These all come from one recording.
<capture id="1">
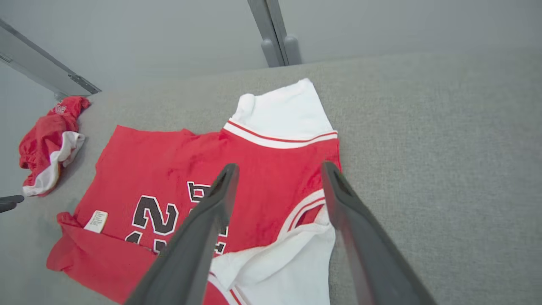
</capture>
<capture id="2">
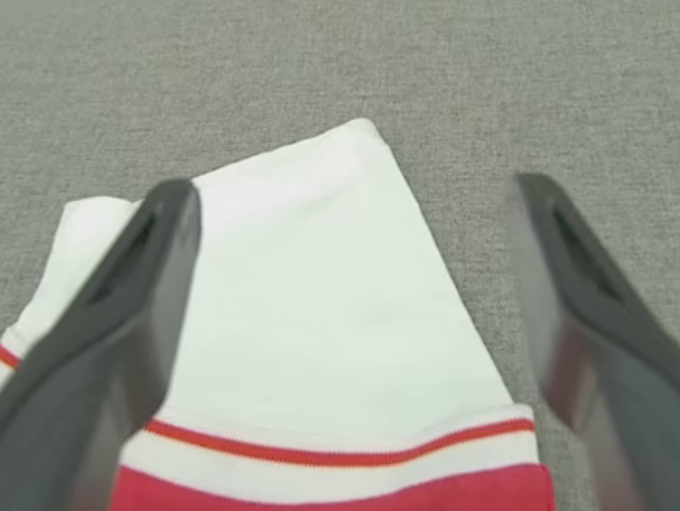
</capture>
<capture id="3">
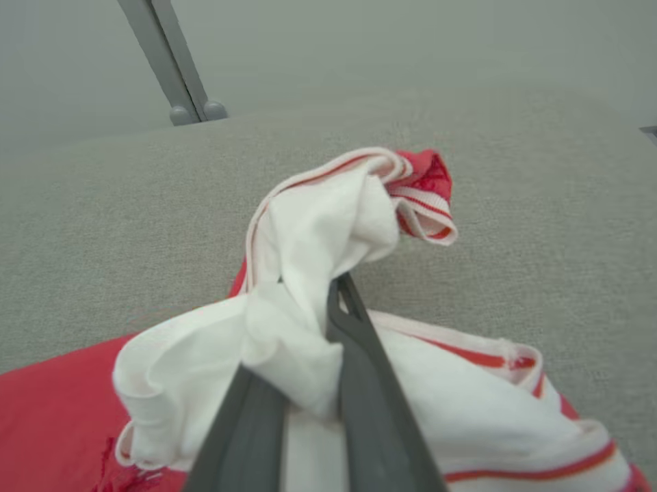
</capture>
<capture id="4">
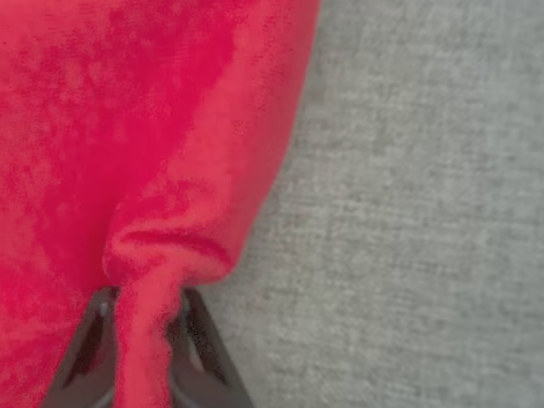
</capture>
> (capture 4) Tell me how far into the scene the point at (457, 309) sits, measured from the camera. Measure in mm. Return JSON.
{"result_mm": 109}
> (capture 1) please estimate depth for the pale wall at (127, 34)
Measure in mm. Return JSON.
{"result_mm": 687}
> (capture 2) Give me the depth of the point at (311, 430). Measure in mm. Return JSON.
{"result_mm": 221}
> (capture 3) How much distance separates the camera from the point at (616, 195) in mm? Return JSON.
{"result_mm": 264}
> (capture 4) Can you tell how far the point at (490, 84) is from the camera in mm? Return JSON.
{"result_mm": 121}
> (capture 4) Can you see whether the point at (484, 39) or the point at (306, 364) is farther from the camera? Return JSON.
{"result": "point at (484, 39)"}
